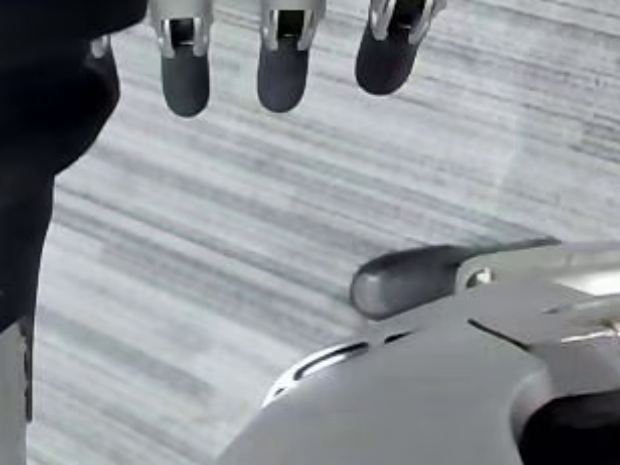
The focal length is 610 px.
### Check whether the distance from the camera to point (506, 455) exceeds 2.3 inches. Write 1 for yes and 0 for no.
1

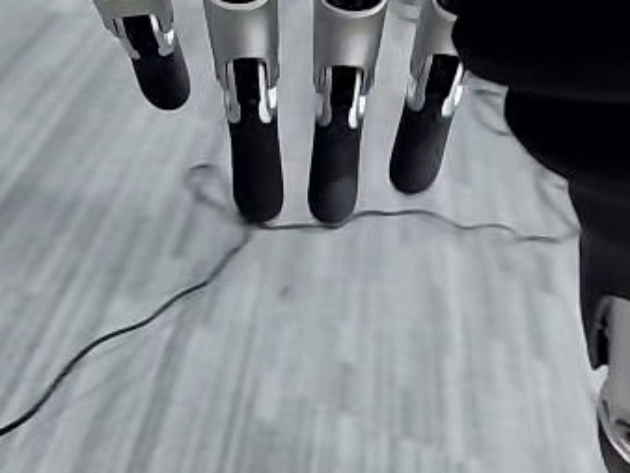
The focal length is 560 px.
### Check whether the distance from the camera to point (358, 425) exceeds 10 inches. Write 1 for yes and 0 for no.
1

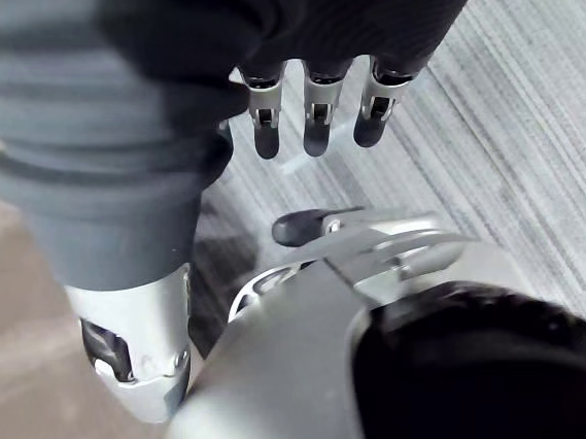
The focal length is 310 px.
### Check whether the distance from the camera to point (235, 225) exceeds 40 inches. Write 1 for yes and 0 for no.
0

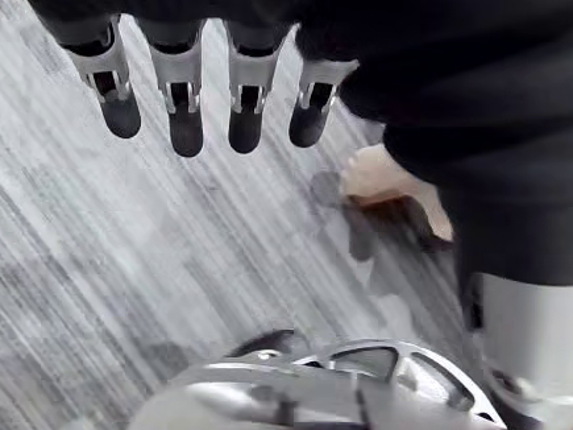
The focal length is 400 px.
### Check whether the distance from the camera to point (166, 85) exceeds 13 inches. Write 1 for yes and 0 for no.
0

